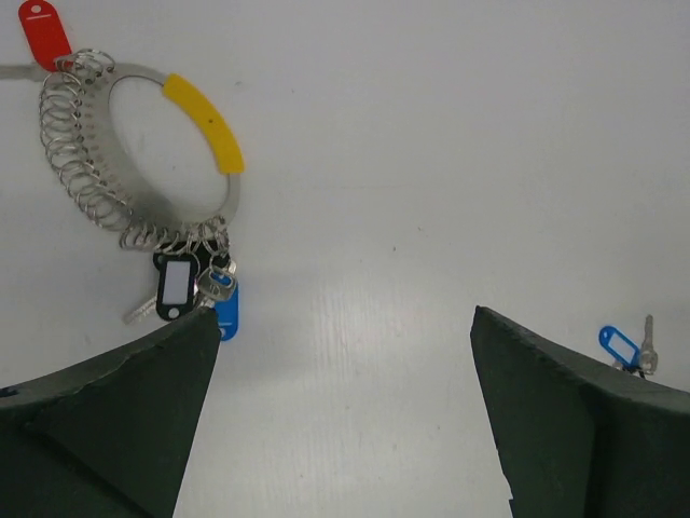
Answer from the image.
Query: Would lifting the blue-tagged key at x=621, y=348 straight up in the picture leave it on the left side of the image?
Result: No
Query: If y coordinates were measured upward from the bottom edge of the photo, which of the red tag at x=41, y=24 or the blue-tagged key at x=621, y=348 would have the smaller y?
Result: The blue-tagged key
Query: If someone named the wrong side of the red tag at x=41, y=24 for the blue-tagged key at x=621, y=348 from the camera's view, which side would the error say: right or left?
Result: Left
